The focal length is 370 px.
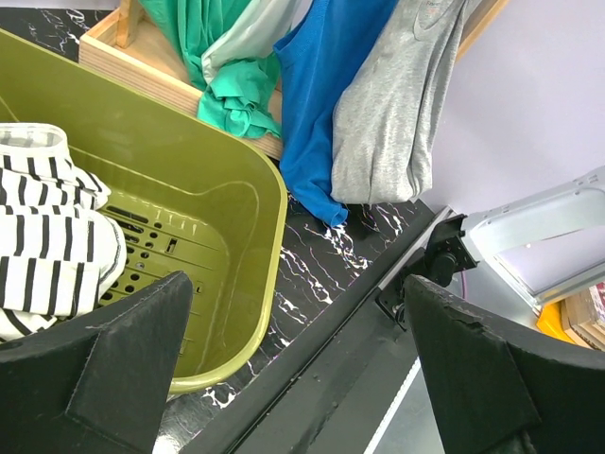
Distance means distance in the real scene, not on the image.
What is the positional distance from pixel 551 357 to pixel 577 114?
0.795 meters

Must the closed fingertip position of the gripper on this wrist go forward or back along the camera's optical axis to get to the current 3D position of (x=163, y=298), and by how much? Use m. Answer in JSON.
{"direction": "back", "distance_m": 0.033}

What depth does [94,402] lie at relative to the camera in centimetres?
7.8

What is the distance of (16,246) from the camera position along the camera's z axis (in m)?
0.307

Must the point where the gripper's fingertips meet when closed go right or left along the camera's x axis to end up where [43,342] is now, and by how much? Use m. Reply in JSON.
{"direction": "left", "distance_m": 0.050}

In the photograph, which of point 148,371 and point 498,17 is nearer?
point 148,371

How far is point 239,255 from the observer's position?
464mm

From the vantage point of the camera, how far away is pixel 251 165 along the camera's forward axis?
0.424 m

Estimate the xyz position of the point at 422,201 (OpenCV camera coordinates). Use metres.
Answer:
(0.283, -0.068, 0.881)

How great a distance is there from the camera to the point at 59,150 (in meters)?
0.361

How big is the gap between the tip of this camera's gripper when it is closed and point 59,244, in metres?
0.278

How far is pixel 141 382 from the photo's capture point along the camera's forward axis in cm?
10.1

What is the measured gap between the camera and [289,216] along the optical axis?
0.629 metres

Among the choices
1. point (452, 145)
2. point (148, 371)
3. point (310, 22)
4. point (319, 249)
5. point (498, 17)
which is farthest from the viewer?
point (452, 145)

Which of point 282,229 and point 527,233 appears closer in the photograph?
point 282,229

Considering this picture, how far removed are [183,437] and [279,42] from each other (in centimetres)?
51.3

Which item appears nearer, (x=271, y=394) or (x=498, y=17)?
(x=271, y=394)

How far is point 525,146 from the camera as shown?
29.33 inches

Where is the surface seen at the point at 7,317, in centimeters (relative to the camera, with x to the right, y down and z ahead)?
(-25.0, 7.3, 30.7)

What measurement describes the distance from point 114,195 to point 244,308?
0.815 feet

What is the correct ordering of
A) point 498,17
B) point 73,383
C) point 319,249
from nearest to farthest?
point 73,383 < point 319,249 < point 498,17

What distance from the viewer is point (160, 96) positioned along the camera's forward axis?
0.618 metres

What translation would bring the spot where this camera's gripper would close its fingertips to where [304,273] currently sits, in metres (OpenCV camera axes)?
(0.003, 0.048, 0.422)

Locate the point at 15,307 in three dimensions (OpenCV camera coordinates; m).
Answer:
(-0.242, 0.065, 0.306)

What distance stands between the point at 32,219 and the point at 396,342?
49.6 centimetres

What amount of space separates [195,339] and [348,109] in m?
0.410

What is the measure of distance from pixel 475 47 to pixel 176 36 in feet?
1.838
